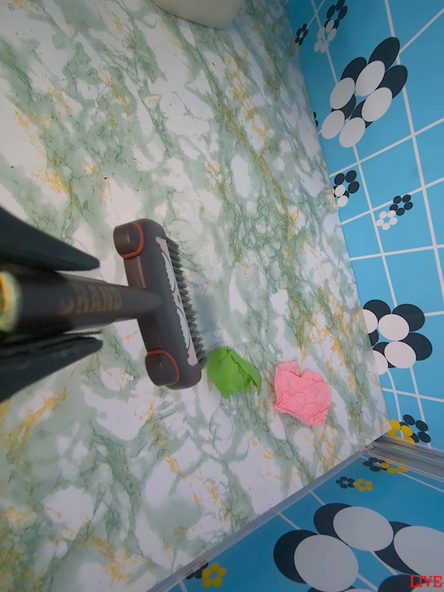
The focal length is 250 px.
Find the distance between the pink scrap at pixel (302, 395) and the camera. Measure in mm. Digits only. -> 401
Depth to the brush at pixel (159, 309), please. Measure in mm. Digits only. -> 158
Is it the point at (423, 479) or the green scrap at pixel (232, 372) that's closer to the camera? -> green scrap at pixel (232, 372)
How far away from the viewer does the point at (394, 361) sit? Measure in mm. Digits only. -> 509
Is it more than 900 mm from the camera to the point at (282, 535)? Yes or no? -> No
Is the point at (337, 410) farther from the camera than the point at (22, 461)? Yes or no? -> Yes
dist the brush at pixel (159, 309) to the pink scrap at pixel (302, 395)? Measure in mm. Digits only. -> 328
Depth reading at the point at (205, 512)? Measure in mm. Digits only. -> 327
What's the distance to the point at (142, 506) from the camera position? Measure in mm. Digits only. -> 296
